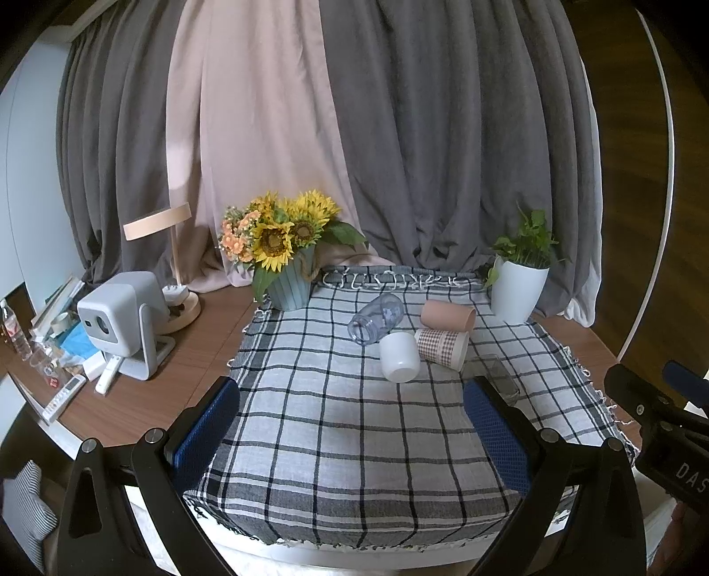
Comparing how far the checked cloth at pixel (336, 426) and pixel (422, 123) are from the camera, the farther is pixel (422, 123).
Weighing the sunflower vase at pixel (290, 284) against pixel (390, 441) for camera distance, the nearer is pixel (390, 441).
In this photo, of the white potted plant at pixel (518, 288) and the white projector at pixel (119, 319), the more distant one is the white potted plant.
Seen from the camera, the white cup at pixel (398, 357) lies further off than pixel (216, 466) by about 13.1 cm.
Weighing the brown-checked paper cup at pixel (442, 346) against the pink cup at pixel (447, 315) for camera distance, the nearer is the brown-checked paper cup.
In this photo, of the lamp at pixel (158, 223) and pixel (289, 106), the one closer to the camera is the lamp at pixel (158, 223).
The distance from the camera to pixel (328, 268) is 74.0 cm.
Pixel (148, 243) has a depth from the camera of 69.7 cm.
